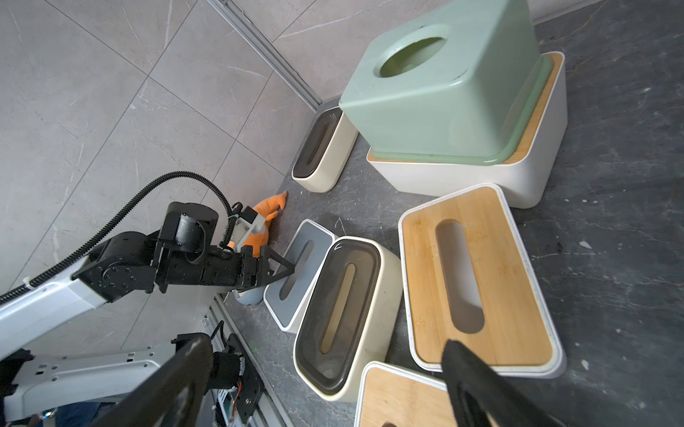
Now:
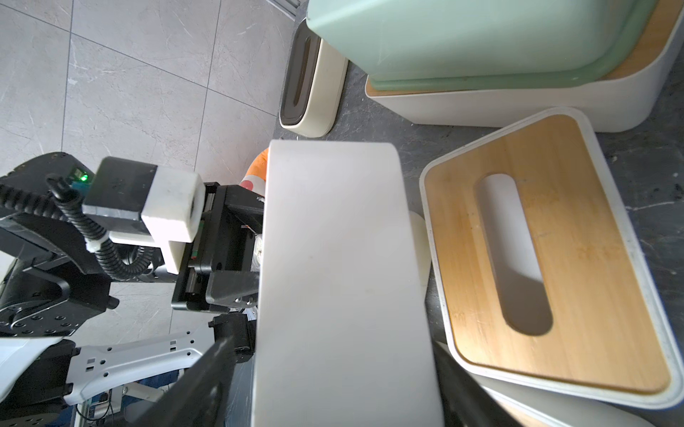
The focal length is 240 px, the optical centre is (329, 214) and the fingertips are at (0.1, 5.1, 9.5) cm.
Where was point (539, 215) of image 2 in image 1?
[476, 246]
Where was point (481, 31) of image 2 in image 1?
[439, 126]
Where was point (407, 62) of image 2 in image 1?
[398, 139]
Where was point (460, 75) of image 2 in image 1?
[429, 153]
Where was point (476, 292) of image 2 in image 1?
[434, 303]
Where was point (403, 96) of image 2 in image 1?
[393, 163]
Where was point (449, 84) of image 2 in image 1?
[422, 158]
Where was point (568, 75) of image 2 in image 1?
[486, 159]
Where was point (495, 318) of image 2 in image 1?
[445, 322]
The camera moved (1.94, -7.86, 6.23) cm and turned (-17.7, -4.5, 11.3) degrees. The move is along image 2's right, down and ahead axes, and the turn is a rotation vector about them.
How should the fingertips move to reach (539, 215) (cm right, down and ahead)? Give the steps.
Same point in image 1: (476, 246)
Lens distortion: small
Without the rotation = (476, 246) rotated by (17.7, 4.5, -11.3) degrees = (504, 137)
Parallax in y = 137 - 215 = -78 px
Pixels from centre = 137 - 214 = -77 px
Depth = (focal length * move down - pixels from centre * move ahead) / parallax = (240 * (-7.86) - (-77) * 6.23) / (-78) = (-1886.4 - (-479.71)) / (-78) = -1406.69 / (-78) = 18.0 cm
Right of the camera = (x - centre x) * depth / focal length = (539 - 329) * 18.0 / 240 = 15.8 cm
Down from the camera = (y - centre y) * depth / focal length = (215 - 214) * 18.0 / 240 = 0.1 cm
From the fingertips = (right, down, depth) - fingertips = (15.8, 0.1, 18.0) - (0.1, 5.1, 9.5) = (15.7, -5.0, 8.5) cm
Would closing now pinch that exact spot? no
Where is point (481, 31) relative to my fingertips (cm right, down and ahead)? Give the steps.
Same point in image 1: (439, 126)
Lens distortion: small
Without the rotation = (439, 126) rotated by (17.7, 4.5, -11.3) degrees = (456, -8)
Parallax in y = -8 - 31 = -39 px
Pixels from centre = -8 - 214 = -222 px
Depth = (focal length * move down - pixels from centre * move ahead) / parallax = (240 * (-7.86) - (-222) * 6.23) / (-39) = (-1886.4 - (-1383.06)) / (-39) = -503.34 / (-39) = 12.9 cm
Right of the camera ~ 8.2 cm
Down from the camera ~ -9.2 cm
From the fingertips = (right, down, depth) - fingertips = (8.2, -9.2, 12.9) - (0.1, 5.1, 9.5) = (8.1, -14.3, 3.4) cm
Would closing now pinch that exact spot? no
